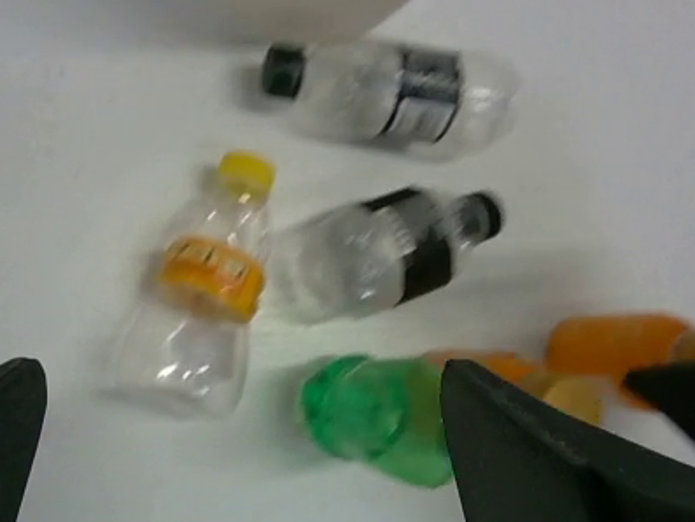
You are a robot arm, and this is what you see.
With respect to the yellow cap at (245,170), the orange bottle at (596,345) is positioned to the right in the frame.
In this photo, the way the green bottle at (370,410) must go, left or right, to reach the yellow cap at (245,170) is left.
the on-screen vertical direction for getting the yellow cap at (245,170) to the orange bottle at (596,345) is down
